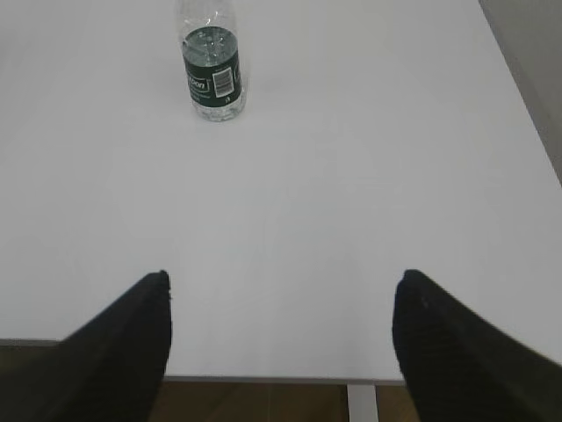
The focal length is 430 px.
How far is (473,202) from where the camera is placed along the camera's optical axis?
399 millimetres

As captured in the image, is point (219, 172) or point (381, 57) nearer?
point (219, 172)

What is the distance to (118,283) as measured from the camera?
0.356 metres

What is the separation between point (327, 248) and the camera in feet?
1.226

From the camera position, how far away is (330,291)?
0.350 meters

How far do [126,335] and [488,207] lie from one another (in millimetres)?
378

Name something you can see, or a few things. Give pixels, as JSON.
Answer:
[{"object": "white table leg", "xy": [362, 403]}]

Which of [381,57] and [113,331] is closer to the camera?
[113,331]

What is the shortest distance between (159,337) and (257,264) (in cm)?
26.2

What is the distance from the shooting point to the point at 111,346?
0.080 m

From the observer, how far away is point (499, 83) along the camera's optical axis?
1.615ft

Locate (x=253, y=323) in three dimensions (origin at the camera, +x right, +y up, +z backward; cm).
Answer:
(-2.3, -10.0, -33.6)

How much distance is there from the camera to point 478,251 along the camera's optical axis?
369 millimetres

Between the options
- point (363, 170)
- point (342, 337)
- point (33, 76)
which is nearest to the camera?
point (342, 337)

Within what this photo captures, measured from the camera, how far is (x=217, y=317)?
339mm

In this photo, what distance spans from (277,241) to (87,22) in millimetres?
416

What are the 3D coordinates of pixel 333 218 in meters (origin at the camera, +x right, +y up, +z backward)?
(0.046, -0.022, -0.392)

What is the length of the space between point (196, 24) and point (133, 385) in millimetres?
351
